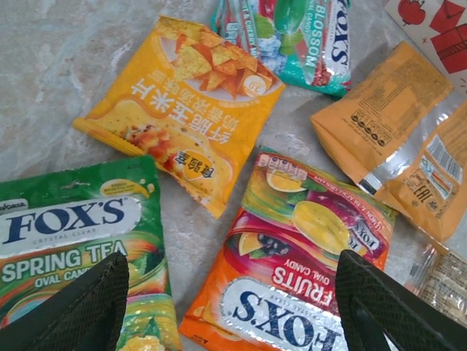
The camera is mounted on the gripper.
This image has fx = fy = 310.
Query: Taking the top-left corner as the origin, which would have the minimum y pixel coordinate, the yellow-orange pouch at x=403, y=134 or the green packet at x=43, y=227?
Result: the yellow-orange pouch
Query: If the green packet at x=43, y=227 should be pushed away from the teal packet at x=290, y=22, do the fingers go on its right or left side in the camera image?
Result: right
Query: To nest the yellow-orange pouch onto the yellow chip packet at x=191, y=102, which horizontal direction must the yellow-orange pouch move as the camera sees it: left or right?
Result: left
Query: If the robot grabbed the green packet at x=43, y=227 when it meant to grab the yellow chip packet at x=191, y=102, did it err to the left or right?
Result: left
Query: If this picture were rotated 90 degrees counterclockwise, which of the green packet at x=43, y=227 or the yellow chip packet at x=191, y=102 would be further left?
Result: the yellow chip packet
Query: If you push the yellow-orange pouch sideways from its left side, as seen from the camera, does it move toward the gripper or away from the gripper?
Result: away from the gripper
